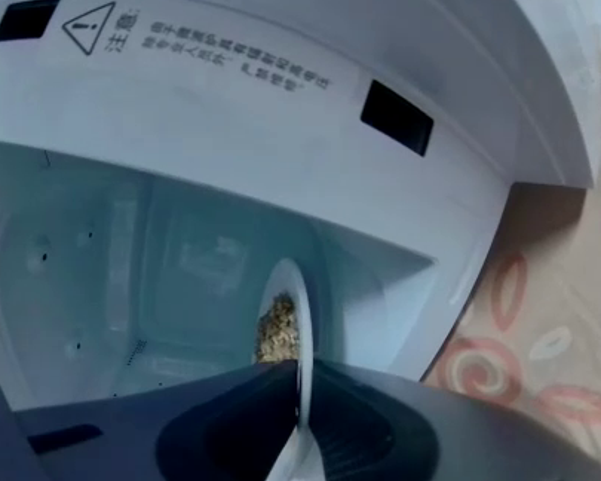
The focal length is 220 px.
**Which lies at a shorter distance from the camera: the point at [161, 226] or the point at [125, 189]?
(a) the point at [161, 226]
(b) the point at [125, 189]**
b

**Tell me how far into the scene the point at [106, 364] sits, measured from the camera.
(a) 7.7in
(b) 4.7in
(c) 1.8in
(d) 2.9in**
a

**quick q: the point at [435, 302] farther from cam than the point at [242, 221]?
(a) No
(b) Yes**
a

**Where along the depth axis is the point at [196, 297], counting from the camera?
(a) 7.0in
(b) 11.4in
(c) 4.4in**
b

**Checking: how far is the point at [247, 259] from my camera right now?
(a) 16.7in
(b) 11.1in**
b

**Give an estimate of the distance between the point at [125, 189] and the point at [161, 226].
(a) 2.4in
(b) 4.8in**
a

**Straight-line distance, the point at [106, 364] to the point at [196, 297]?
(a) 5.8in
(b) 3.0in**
a

